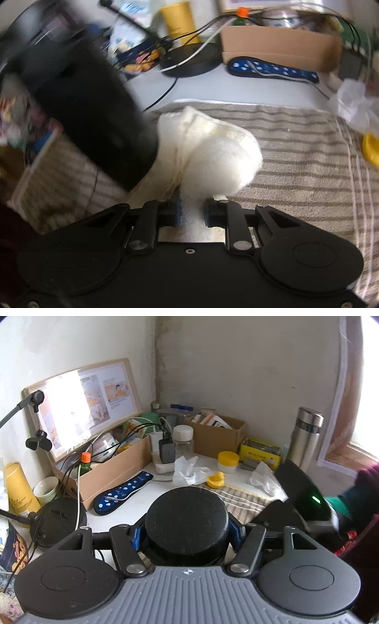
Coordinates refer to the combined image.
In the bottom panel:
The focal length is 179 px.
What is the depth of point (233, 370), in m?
0.536
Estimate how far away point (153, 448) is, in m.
0.545
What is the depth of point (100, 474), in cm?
40.0
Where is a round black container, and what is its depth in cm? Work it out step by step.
Position in the image: (187, 520)
Edges: (142, 525), (229, 527)
Apparent span = √((229 − 142)² + (527 − 525)²) = 87 px
True span ≈ 5.5 cm
Depth = focal length × true span / apparent span = 179 × 5.5 / 87 = 11.3 cm
